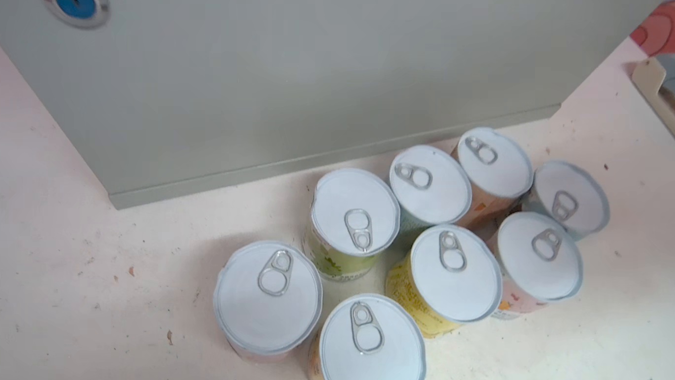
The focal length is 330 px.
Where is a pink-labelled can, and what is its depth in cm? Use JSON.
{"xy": [532, 247], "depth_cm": 27.8}
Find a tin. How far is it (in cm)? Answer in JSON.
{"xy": [365, 351], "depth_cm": 22.0}
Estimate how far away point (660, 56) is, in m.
0.473
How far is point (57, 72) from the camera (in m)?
0.184
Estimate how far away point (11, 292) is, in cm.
25.9
